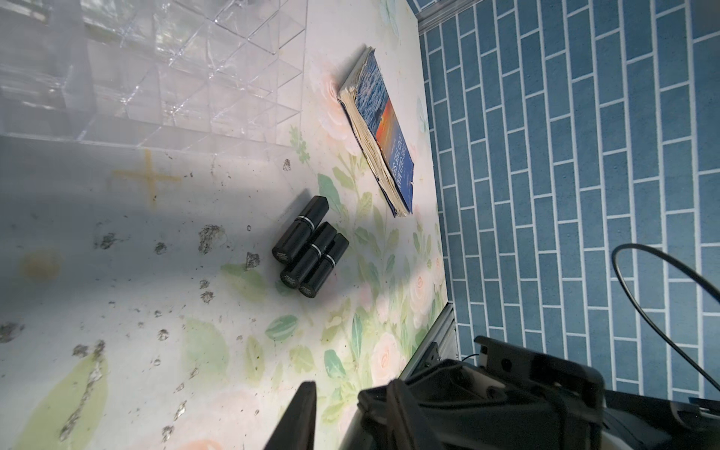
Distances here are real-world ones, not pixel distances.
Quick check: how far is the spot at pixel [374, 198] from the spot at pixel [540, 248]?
48.6 cm
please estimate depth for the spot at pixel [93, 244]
12.9 cm
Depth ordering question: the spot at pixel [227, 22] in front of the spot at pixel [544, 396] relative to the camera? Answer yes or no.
No
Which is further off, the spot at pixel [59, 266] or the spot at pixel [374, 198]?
The spot at pixel [374, 198]
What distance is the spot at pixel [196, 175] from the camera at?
17.3 cm
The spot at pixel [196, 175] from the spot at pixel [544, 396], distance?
23.7 cm
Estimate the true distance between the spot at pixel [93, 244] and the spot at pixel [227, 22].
17.9 cm
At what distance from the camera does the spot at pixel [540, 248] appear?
61.0 cm
